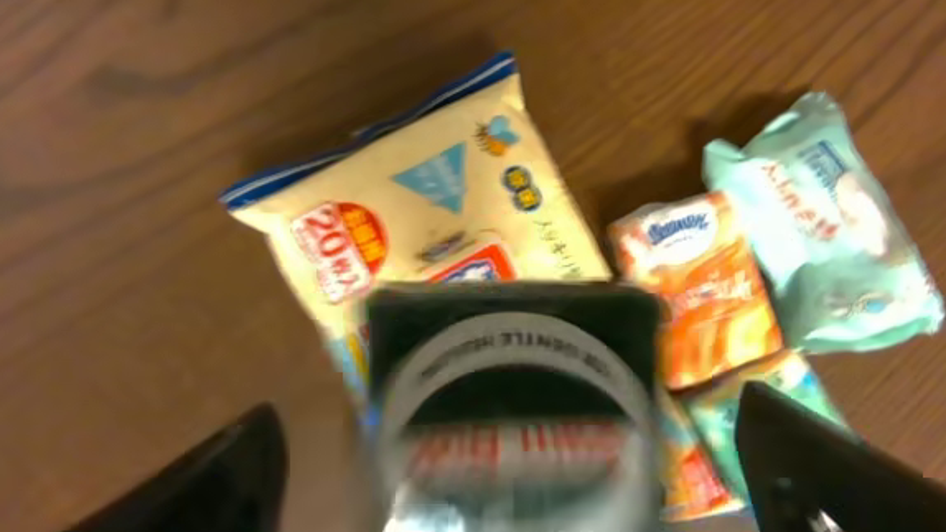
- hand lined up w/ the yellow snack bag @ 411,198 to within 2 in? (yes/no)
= yes
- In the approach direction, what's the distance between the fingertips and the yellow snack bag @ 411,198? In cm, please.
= 12.6
